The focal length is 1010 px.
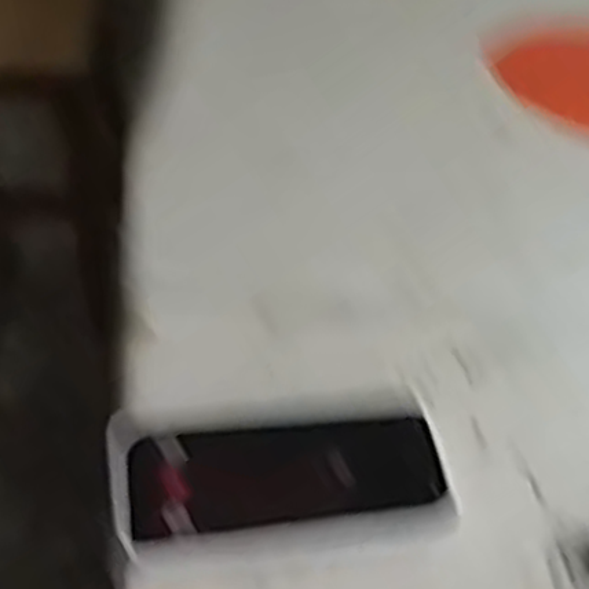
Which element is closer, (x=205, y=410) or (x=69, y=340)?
(x=205, y=410)

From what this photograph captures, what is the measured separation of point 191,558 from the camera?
47.3 cm

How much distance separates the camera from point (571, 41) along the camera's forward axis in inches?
33.72

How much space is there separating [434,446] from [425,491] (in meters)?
0.035

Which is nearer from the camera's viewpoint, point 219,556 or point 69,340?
point 219,556

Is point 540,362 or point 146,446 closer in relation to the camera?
point 146,446

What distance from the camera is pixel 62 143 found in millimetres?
1338

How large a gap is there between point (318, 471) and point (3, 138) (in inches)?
37.67

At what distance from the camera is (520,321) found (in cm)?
59.5

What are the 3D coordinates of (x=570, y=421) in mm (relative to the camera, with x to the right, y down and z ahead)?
(150, 69, 554)

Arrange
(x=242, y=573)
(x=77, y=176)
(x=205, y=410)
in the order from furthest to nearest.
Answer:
1. (x=77, y=176)
2. (x=205, y=410)
3. (x=242, y=573)

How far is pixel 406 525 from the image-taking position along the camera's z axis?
0.491 meters

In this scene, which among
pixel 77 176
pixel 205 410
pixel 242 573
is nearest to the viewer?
pixel 242 573

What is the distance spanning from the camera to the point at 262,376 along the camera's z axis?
21.97 inches

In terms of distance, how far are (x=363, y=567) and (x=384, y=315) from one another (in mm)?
161

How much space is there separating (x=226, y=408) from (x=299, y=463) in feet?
0.166

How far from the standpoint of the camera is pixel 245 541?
48.0 cm

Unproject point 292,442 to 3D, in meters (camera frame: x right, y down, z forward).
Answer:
(-0.001, 0.077, 0.527)

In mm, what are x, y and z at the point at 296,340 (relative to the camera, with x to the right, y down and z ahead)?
(1, 26, 574)

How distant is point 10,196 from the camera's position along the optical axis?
138.0 centimetres

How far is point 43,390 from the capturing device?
1398 millimetres

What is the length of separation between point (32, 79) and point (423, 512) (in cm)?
96.4

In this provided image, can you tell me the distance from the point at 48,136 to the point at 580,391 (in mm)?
942
